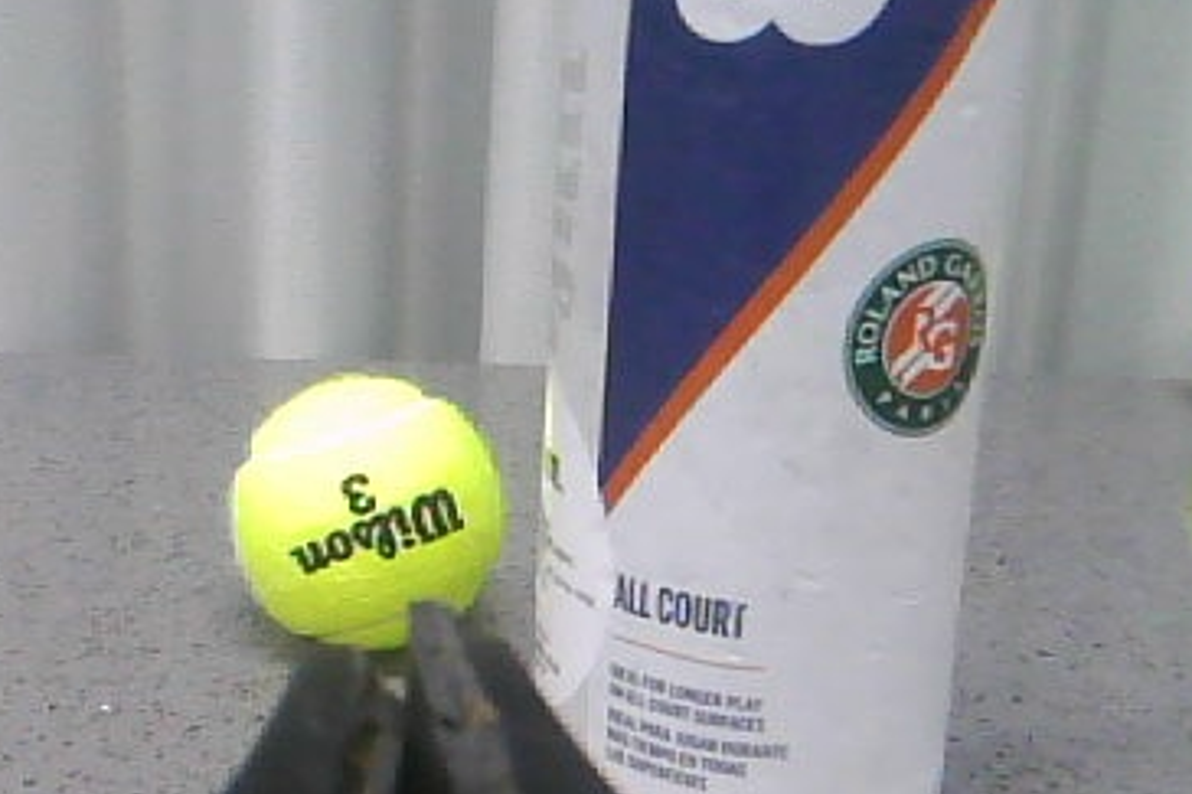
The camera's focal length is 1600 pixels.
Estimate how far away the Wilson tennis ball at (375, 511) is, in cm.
39.3
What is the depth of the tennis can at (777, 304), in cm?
25.3
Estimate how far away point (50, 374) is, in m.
0.655
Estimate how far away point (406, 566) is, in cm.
37.6
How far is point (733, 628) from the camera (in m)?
0.255
